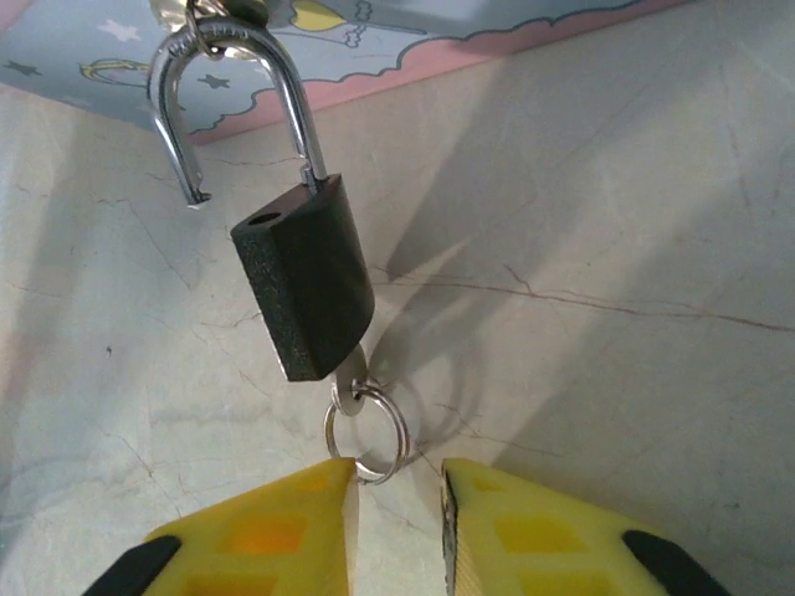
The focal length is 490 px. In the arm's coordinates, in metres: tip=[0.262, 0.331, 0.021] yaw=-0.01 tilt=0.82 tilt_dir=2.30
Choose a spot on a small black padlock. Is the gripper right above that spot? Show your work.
Small black padlock: at (304, 278)
Going straight down, the gripper lands at: (427, 473)
Gap right in the image ≈ 0.000 m
Gap up in the image ≈ 0.037 m
Image right, in the arm's axes = (cos(yaw), sin(yaw)) = (cos(-0.01), sin(-0.01)) = (1.000, -0.010)
Image up, in the arm's axes = (-sin(yaw), cos(yaw)) = (0.010, 1.000)
Move = gap right × image right + gap up × image up = 0.000 × (1.000, -0.010) + 0.037 × (0.010, 1.000) = (0.000, 0.037) m
New position = tip + move = (0.262, 0.331) + (0.000, 0.037) = (0.262, 0.368) m
Distance to move = √(0.000² + 0.037²) = 0.037 m
Lined up (within 0.02 m)? 0.037 ≥ 0.02, so no
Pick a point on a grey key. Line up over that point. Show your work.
Grey key: at (352, 373)
Going straight down, the gripper lands at: (427, 473)
Gap right in the image ≈ -0.014 m
Gap up in the image ≈ 0.021 m
Image right, in the arm's axes = (cos(yaw), sin(yaw)) = (cos(-0.01), sin(-0.01)) = (1.000, -0.010)
Image up, in the arm's axes = (-sin(yaw), cos(yaw)) = (0.010, 1.000)
Move = gap right × image right + gap up × image up = -0.014 × (1.000, -0.010) + 0.021 × (0.010, 1.000) = (-0.014, 0.021) m
New position = tip + move = (0.262, 0.331) + (-0.014, 0.021) = (0.248, 0.352) m
Distance to move = √((-0.014)² + 0.021²) = 0.025 m
Already lined up (within 0.02 m)? 0.025 ≥ 0.02, so no
